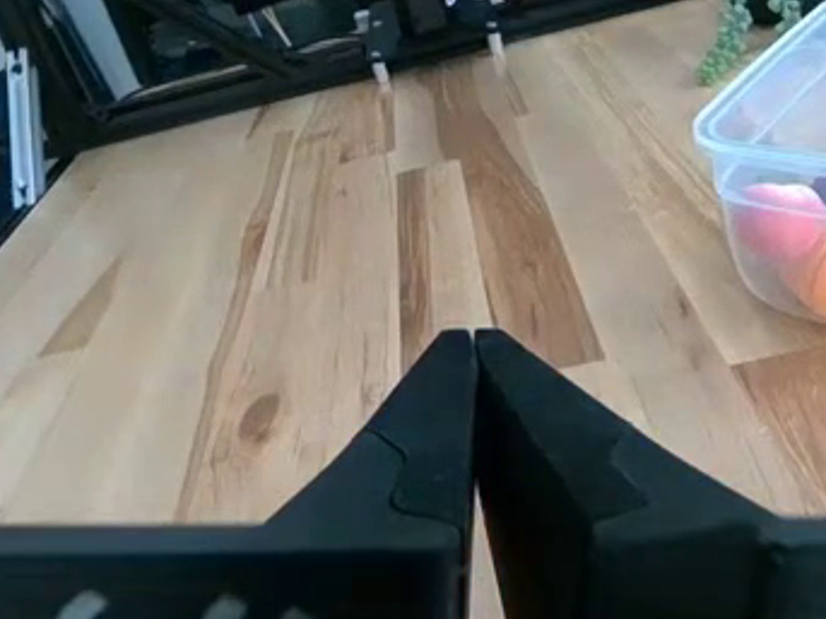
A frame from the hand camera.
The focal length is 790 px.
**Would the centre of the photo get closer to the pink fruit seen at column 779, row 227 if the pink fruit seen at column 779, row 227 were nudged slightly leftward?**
yes

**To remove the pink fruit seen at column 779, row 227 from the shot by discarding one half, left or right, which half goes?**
right

